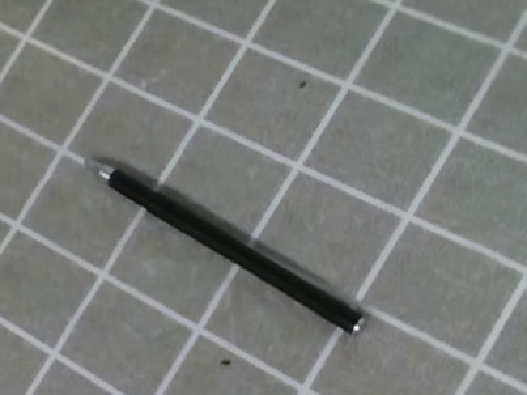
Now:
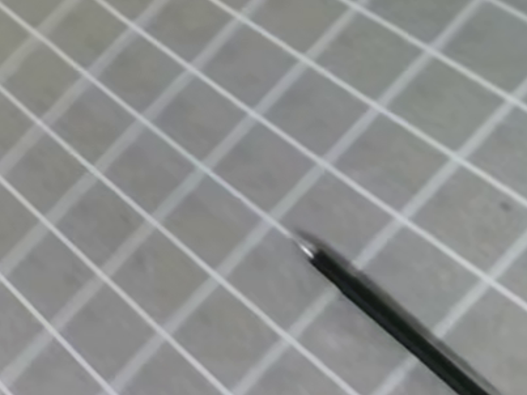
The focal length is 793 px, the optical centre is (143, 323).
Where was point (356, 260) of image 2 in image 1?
[161, 176]
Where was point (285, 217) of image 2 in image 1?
[76, 144]
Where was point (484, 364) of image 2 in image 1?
[308, 256]
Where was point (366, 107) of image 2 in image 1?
[143, 7]
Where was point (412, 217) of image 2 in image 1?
[209, 116]
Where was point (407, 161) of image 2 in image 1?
[193, 57]
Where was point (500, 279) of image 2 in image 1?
[308, 162]
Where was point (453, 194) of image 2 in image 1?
[246, 82]
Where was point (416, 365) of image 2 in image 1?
[238, 273]
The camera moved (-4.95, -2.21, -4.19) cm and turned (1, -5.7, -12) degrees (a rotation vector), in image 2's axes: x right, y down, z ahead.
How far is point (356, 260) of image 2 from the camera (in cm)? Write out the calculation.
Same point in image 1: (161, 176)
Lens distortion: small
Corrected for the turn = (161, 176) rotated by (-1, 5.7, 12) degrees = (269, 204)
Parallax in x = 269 - 356 = -87 px
Pixels from centre = 269 - 143 = 126 px
Depth = (focal length * move right - pixels from centre * move ahead) / parallax = (793 * (-4.95) - 126 * (-4.19)) / (-87) = (-3925.35 - (-527.94)) / (-87) = -3397.41 / (-87) = 39.1 cm
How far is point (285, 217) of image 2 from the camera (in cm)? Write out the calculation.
Same point in image 1: (76, 144)
Lens distortion: small
Corrected for the turn = (76, 144) rotated by (-1, 5.7, 12) degrees = (192, 157)
Parallax in x = 192 - 285 = -93 px
Pixels from centre = 192 - 143 = 49 px
Depth = (focal length * move right - pixels from centre * move ahead) / parallax = (793 * (-4.95) - 49 * (-4.19)) / (-93) = (-3925.35 - (-205.31)) / (-93) = -3720.04 / (-93) = 40.0 cm
